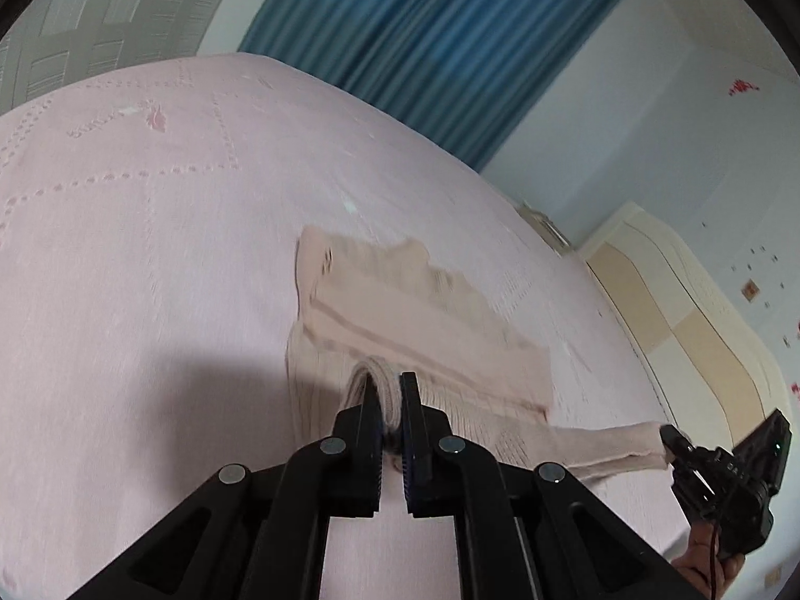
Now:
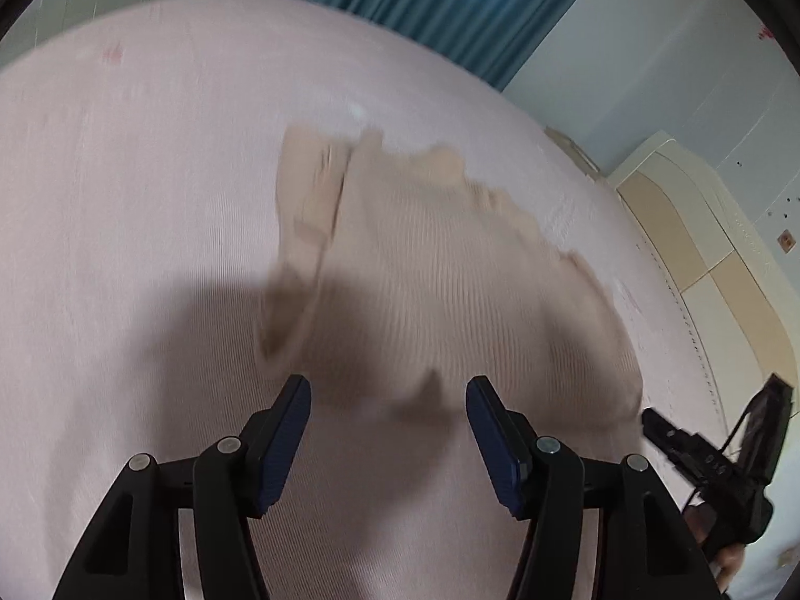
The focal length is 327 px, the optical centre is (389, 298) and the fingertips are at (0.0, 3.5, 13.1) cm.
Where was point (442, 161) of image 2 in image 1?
[412, 253]
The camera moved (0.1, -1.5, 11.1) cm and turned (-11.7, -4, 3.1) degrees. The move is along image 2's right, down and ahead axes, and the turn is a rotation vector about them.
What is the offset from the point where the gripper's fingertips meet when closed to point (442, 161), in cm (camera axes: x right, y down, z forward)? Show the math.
Same point in image 1: (412, 253)
Lens distortion: too large to triangulate
Estimated depth: about 32.2 cm
Right of the camera: about 5.6 cm
Down from the camera: about -14.6 cm
From the fingertips = (right, down, depth) - fingertips = (5.6, -14.6, 32.2) - (0.0, 3.5, 13.1) = (5.6, -18.1, 19.1) cm
Between the fingers? no
